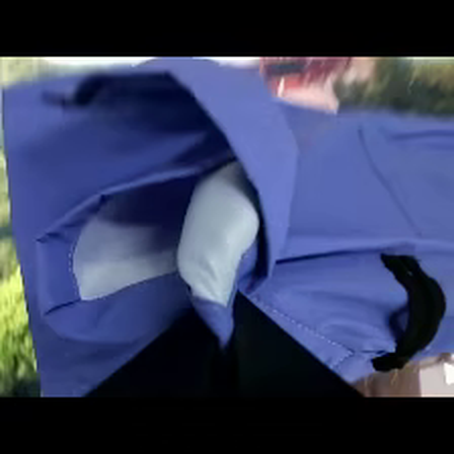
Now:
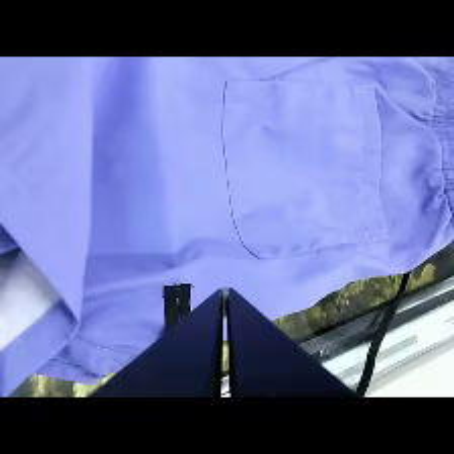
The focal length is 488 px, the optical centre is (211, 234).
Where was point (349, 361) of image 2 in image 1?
out of view
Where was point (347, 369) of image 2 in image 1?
out of view
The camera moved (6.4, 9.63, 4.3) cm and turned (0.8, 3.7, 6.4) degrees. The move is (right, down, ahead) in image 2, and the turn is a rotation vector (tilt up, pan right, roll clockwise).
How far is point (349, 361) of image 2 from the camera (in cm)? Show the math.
Match in image 1: out of view, so can't triangulate
Estimated depth ≈ 41.7 cm
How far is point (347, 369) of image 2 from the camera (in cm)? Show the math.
Match in image 1: out of view, so can't triangulate
Estimated depth ≈ 41.6 cm
